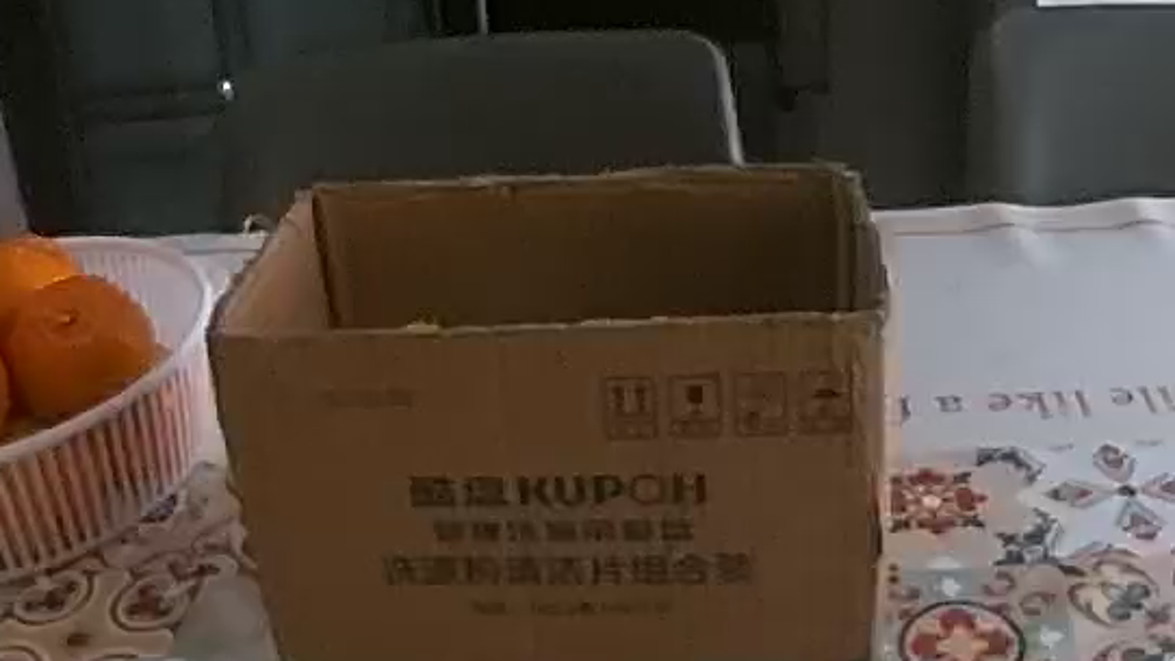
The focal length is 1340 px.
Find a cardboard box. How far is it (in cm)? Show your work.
Pixel: (564, 434)
Edge pixels: (221, 430), (884, 413)
Apparent span = √((884 - 221)² + (430 - 413)²) = 663 px
Physical span ≈ 22.8 cm
Depth = focal length · physical span / apparent span = 1340 · 22.8 / 663 = 46.1 cm
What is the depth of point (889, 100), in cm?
193.5
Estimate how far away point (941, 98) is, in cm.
191.8
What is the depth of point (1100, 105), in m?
0.94
